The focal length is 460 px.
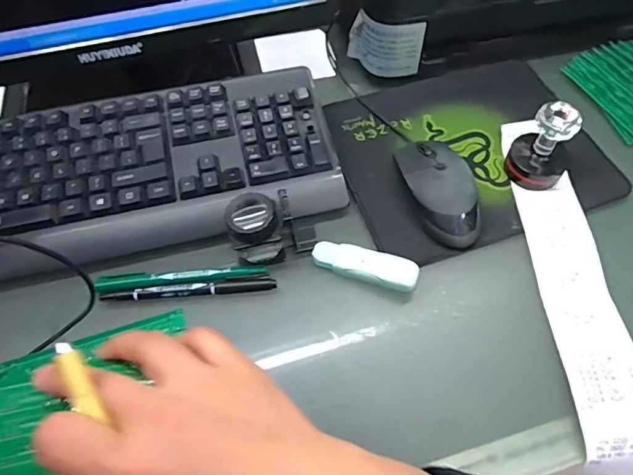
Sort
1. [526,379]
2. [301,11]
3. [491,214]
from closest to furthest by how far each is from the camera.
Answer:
[526,379] < [491,214] < [301,11]

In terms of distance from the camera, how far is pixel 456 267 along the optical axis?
39.4 cm

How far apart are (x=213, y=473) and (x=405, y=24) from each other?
1.377 ft

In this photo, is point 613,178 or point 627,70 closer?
point 613,178

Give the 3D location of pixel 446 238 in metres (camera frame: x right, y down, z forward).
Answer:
(0.111, 0.001, 0.390)

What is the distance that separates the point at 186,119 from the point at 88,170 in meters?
0.097

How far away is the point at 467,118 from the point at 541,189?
0.373ft

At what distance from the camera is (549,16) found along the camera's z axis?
48.4cm

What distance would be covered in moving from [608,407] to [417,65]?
0.363 meters

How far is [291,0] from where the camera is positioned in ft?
1.478

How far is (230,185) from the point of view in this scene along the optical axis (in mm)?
416

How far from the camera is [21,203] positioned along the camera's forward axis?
0.405 m

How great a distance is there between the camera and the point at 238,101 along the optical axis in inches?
17.88

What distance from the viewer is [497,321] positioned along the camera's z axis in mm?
384

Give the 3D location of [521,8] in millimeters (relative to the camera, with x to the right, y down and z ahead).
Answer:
(212, -235, 467)

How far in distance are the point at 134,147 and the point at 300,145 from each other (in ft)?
0.490

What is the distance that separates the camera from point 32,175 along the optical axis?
41.6 cm

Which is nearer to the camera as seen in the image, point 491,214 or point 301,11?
point 491,214

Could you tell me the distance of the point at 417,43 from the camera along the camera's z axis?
46.8cm

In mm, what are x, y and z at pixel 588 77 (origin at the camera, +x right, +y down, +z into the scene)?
(303, -178, 500)

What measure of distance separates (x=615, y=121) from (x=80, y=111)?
537 millimetres

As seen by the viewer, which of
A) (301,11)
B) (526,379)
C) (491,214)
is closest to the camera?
(526,379)
